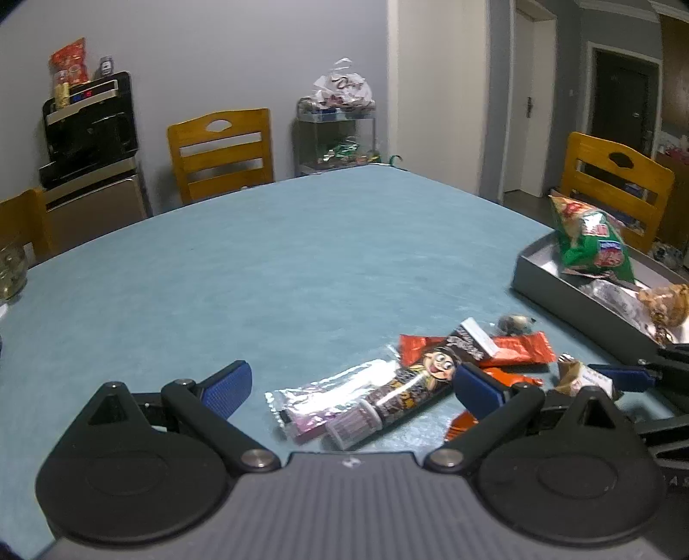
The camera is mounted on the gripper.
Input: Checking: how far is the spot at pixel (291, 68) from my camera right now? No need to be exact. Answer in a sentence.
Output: From where the picture was taken, the spot at pixel (291, 68) is about 4 feet away.
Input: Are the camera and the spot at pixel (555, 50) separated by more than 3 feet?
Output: Yes
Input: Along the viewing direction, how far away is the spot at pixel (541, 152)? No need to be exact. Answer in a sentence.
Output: In camera coordinates, the spot at pixel (541, 152) has a depth of 9 feet.
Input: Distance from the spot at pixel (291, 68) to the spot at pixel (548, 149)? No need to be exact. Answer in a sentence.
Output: The Euclidean distance from the spot at pixel (548, 149) to the spot at pixel (291, 68) measures 9 feet.
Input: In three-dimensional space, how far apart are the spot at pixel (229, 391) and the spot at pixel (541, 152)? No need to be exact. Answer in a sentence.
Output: The distance of the spot at pixel (229, 391) from the spot at pixel (541, 152) is about 12 feet.
